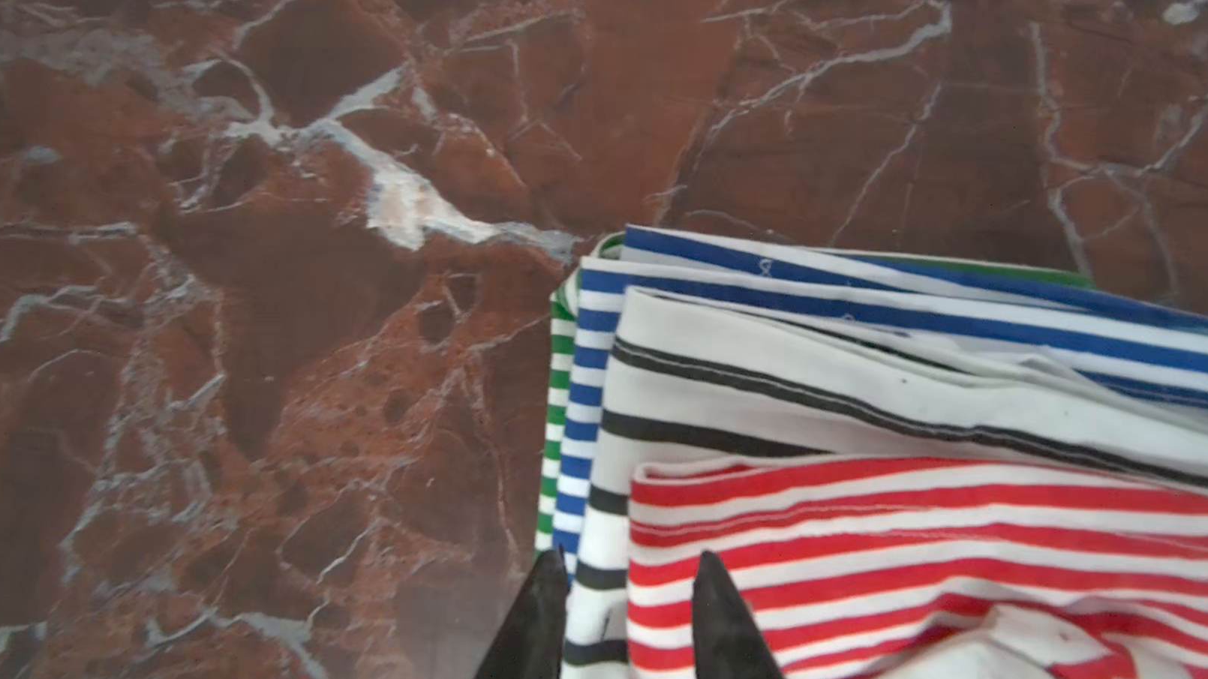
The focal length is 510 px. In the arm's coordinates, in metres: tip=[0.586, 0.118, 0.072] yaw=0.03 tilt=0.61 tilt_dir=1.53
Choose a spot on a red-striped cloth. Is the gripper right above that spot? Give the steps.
Red-striped cloth: pixel (1147, 608)
Going straight down, the gripper lands at: (622, 530)
Error right in the picture ≈ 0.125 m
Error up in the picture ≈ -0.016 m
Picture right, in the arm's axes = (cos(yaw), sin(yaw)) = (cos(0.03), sin(0.03)) = (1.000, 0.030)
Picture up, in the arm's axes = (-sin(yaw), cos(yaw)) = (-0.030, 1.000)
Move = error right × picture right + error up × picture up = 0.125 × (1.000, 0.030) + (-0.016) × (-0.030, 1.000) = (0.125, -0.012) m
Goal = tip + move = (0.586, 0.118) + (0.125, -0.012) = (0.711, 0.106) m
Length of the move = √(0.125² + (-0.012)²) = 0.126 m
Lined up (within 0.02 m)? 0.126 ≥ 0.02, so no
